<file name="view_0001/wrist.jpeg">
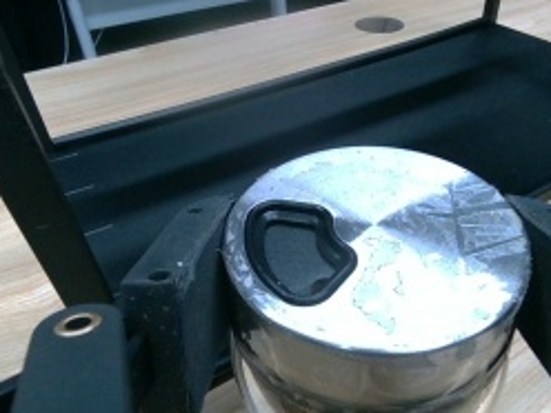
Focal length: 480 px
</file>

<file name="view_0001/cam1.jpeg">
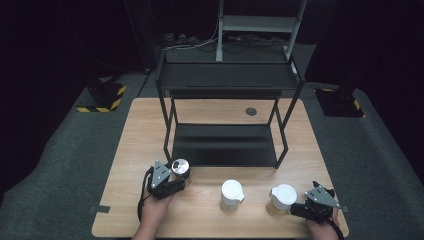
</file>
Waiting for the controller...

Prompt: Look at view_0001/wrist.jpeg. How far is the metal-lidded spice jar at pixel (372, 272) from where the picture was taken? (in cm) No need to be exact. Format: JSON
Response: {"value_cm": 7}

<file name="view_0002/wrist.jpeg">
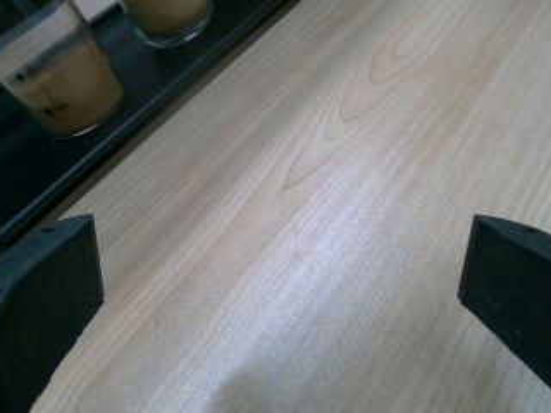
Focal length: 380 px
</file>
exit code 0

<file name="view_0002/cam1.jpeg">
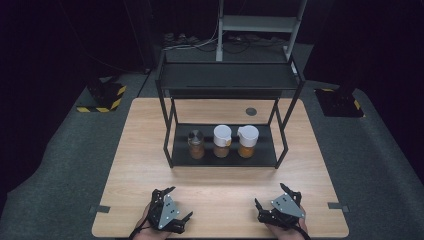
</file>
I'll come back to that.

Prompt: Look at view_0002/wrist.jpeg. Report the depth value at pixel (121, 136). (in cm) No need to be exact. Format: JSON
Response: {"value_cm": 17}

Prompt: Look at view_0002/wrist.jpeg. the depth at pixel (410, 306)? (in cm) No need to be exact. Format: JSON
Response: {"value_cm": 10}

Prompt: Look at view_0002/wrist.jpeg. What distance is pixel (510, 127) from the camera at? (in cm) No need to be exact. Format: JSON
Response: {"value_cm": 13}

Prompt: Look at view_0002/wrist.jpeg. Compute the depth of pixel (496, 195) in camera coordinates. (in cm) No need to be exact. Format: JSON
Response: {"value_cm": 11}

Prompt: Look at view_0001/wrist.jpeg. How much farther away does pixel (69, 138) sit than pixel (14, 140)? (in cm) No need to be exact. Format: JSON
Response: {"value_cm": 18}

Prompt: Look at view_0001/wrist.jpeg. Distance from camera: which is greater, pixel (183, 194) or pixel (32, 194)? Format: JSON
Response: {"value": "pixel (183, 194)"}

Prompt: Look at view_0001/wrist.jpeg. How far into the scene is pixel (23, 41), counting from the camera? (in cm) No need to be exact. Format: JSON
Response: {"value_cm": 190}

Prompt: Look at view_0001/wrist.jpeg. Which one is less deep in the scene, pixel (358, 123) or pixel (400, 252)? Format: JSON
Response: {"value": "pixel (400, 252)"}

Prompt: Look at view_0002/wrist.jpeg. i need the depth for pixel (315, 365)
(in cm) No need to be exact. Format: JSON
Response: {"value_cm": 9}

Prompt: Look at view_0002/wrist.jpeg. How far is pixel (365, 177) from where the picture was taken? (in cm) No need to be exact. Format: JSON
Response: {"value_cm": 13}

